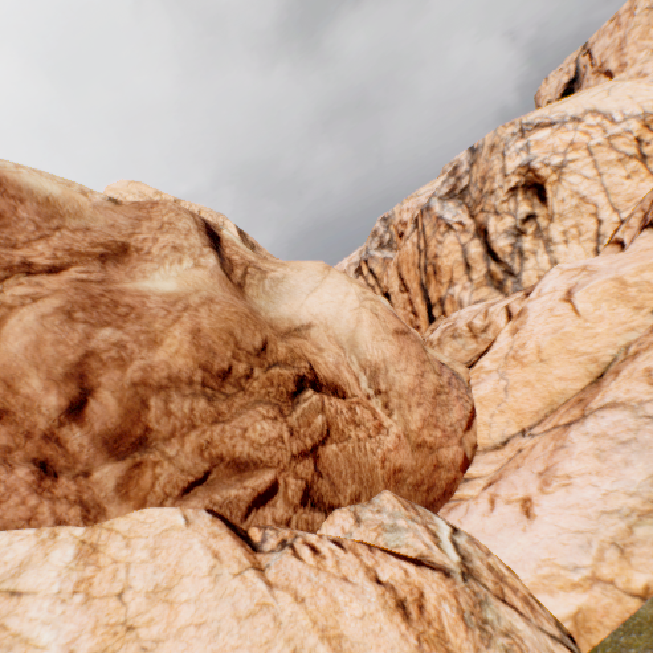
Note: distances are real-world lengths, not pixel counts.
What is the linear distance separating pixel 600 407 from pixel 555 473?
6.29ft

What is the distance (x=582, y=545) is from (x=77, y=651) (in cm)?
819

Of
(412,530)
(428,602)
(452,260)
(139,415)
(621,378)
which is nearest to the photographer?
(428,602)

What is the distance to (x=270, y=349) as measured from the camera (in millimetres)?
8745

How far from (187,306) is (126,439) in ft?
10.1

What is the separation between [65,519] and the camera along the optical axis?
5.79 metres

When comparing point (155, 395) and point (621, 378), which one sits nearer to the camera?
point (155, 395)

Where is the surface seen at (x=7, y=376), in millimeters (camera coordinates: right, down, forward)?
(-4687, 756, 6023)

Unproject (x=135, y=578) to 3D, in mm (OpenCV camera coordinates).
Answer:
(-2578, 3403, 5370)

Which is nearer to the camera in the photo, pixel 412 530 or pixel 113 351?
pixel 113 351

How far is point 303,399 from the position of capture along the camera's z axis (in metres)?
8.61

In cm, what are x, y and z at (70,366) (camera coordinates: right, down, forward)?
(-401, 64, 648)

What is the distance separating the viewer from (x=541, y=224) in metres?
24.9

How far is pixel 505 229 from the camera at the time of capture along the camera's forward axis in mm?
25675

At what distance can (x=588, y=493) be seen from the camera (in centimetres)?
849

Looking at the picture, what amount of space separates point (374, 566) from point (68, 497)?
4.69 m

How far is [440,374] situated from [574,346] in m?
4.12

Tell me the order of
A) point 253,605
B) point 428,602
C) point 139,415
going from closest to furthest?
point 253,605, point 428,602, point 139,415

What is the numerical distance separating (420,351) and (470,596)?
255 inches

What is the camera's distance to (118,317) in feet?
24.5

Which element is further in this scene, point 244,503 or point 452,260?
point 452,260

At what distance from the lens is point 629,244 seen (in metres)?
15.6

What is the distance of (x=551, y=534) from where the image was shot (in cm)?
805
